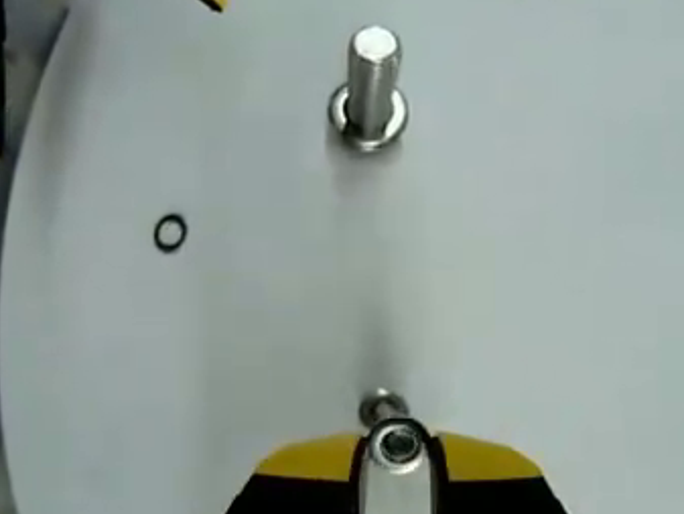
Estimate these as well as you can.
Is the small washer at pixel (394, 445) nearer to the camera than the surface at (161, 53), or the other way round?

the small washer at pixel (394, 445)

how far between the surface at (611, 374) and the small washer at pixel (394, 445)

approx. 12.9 centimeters

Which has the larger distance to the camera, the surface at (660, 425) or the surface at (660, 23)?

the surface at (660, 23)

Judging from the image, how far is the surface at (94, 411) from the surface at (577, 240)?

approx. 25.5 centimeters

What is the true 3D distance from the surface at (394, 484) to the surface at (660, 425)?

approx. 14.7 centimeters

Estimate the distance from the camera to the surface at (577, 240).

approx. 19.2 centimeters

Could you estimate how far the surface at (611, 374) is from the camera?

approx. 17.9 centimeters

